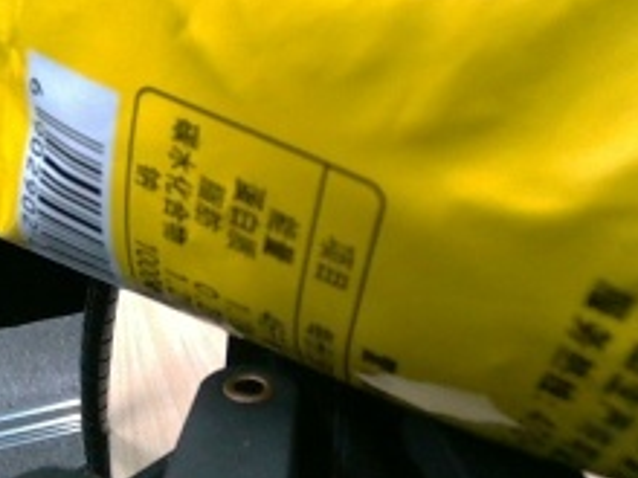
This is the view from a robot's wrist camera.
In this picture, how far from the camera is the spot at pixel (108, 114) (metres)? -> I'd say 0.062 metres.
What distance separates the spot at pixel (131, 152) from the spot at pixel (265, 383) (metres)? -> ~0.031 metres
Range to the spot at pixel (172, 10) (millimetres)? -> Roughly 57 millimetres from the viewpoint.
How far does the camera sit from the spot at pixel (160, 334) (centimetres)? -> Roughly 31.5 centimetres from the viewpoint.
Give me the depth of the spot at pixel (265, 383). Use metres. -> Maybe 0.075 metres.
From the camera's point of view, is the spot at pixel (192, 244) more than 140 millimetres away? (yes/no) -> No.
